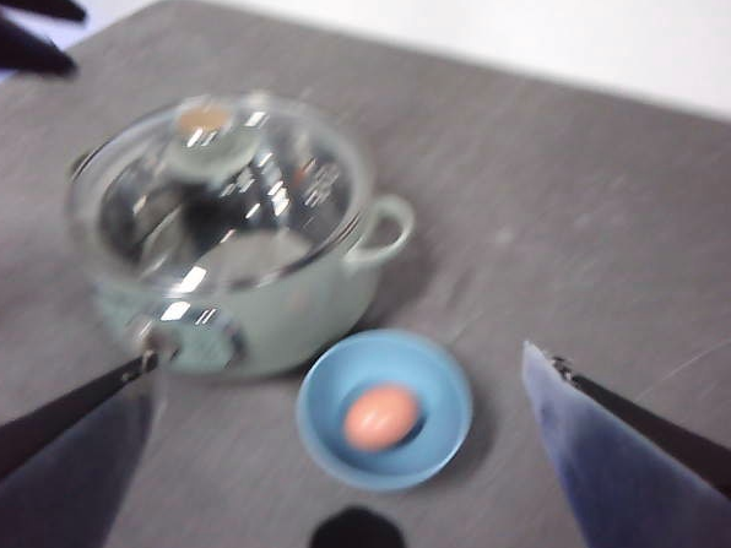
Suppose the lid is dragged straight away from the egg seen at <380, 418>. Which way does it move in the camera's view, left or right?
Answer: left
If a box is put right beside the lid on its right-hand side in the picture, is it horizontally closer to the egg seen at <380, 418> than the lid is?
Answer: yes
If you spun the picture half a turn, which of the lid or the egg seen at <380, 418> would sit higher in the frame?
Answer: the egg
